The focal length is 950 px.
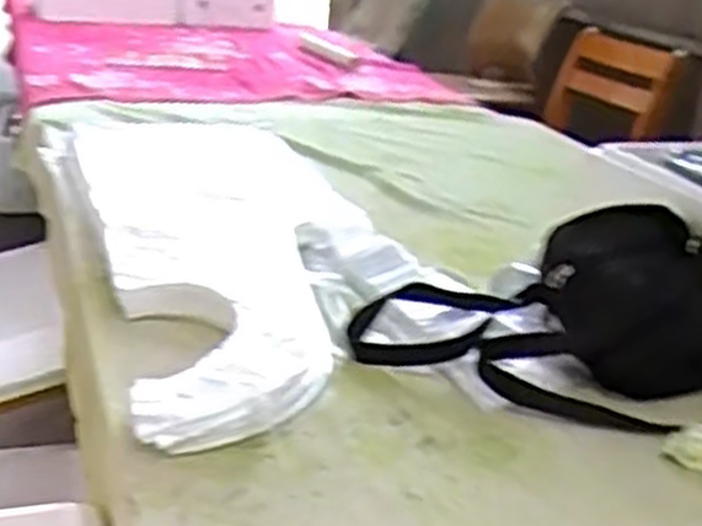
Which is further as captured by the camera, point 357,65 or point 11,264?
point 357,65

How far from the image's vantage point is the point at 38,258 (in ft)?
5.967

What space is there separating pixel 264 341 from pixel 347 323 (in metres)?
0.122

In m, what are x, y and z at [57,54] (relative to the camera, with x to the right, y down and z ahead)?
(-0.656, -0.465, 2.136)

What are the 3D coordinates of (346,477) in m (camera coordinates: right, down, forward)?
(-0.004, 0.163, 0.720)

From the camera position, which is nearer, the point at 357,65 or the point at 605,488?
the point at 605,488

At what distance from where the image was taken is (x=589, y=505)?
677 millimetres

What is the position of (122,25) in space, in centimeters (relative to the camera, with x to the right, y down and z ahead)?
(-65.9, -68.6, 275.2)

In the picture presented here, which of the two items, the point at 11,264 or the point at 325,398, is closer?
the point at 325,398

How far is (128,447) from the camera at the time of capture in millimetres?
754

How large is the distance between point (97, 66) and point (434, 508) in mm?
1598

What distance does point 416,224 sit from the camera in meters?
1.263

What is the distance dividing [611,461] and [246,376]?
0.982 feet

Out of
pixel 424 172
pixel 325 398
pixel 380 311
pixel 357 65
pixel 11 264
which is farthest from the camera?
pixel 357 65

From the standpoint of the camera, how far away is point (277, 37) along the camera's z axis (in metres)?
2.496

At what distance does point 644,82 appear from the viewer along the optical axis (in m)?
2.329

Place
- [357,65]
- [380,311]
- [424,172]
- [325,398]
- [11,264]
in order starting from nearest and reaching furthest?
[325,398] < [380,311] < [424,172] < [11,264] < [357,65]

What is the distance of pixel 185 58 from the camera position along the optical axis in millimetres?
2246

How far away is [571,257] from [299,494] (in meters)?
0.385

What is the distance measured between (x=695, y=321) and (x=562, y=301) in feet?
0.400

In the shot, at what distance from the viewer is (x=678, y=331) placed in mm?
863

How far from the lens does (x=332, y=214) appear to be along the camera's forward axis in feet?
3.852

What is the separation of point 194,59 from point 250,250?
121.5 centimetres
